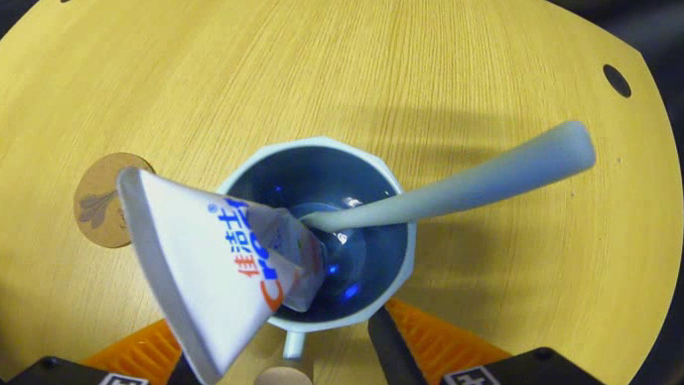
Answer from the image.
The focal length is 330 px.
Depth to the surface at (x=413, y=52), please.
260 millimeters.
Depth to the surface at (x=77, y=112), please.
220 millimeters.
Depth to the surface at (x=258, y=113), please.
232 millimeters.
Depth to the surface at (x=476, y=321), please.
191 millimeters.
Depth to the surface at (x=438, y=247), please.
207 millimeters.
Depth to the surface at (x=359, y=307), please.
109 millimeters.
